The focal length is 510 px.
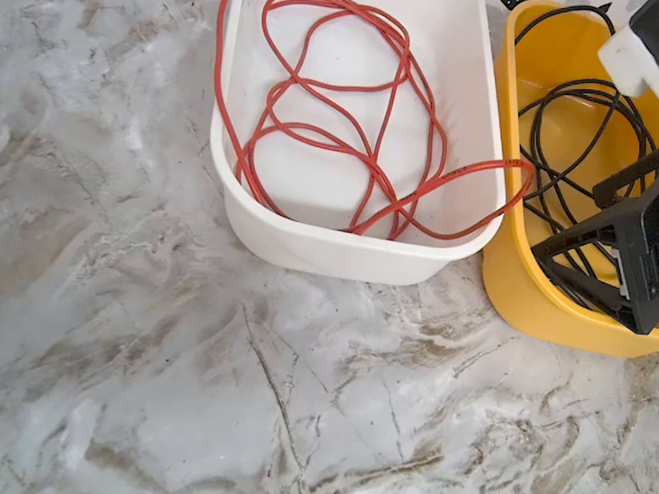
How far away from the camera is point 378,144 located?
1.161 ft

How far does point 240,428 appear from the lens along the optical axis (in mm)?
261

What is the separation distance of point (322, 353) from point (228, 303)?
59 millimetres

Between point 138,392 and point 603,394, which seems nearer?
point 138,392

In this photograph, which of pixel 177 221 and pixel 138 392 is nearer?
pixel 138 392

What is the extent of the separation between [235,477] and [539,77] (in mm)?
366

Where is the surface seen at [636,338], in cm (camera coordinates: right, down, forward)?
(18.5, 5.2, 28.5)

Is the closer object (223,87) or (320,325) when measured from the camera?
(223,87)

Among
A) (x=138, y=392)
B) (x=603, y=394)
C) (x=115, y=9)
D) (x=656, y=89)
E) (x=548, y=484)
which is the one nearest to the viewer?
(x=656, y=89)

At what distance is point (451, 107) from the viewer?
364mm

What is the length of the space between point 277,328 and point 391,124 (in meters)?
0.167

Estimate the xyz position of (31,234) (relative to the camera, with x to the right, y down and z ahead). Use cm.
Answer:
(-15.3, -0.4, 28.5)

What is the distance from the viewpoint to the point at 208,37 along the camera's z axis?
0.373 metres

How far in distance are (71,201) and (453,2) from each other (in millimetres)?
283

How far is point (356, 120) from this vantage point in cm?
35.5

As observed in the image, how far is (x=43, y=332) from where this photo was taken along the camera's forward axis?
26.3 centimetres

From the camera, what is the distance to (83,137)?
1.041 feet

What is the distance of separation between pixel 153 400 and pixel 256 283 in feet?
0.264

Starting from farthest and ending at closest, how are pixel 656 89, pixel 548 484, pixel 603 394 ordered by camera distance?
pixel 603 394 → pixel 548 484 → pixel 656 89

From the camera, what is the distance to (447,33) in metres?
0.386

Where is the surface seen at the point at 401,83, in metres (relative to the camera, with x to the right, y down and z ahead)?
(0.056, -0.113, 0.393)

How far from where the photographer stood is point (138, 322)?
0.903 feet

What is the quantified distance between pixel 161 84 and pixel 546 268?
10.42 inches
